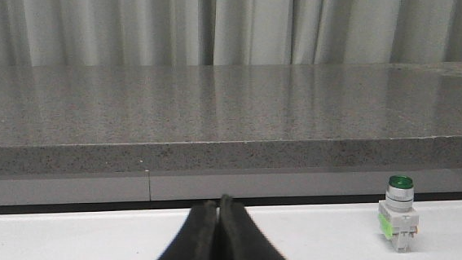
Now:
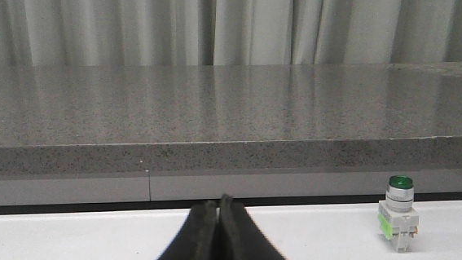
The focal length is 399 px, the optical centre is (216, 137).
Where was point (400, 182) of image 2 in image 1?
[400, 182]
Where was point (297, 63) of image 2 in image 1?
[296, 62]
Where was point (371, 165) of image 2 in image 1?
[372, 164]
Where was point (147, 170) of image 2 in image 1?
[147, 170]
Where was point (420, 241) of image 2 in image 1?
[420, 241]
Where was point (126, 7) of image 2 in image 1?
[126, 7]
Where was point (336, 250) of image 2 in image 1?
[337, 250]
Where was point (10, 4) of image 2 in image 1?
[9, 4]
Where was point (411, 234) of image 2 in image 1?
[411, 234]
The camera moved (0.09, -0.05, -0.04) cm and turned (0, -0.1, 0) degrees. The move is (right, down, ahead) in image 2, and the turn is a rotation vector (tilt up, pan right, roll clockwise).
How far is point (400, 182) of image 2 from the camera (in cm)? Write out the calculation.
In image 1: (400, 182)
Lens distortion: small
Corrected for the turn = (400, 182) rotated by (0, 0.1, 0) degrees = (401, 182)
Parallax in x = 401 − 400 = 1 px, too small to triangulate
Depth ≈ 43.2 cm
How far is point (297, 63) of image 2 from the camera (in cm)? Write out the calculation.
In image 1: (296, 62)
Lens distortion: small
Corrected for the turn = (296, 62) rotated by (0, 0.1, 0) degrees = (297, 62)
Parallax in y = 62 − 63 = -1 px, too small to triangulate
Depth ≈ 112.3 cm
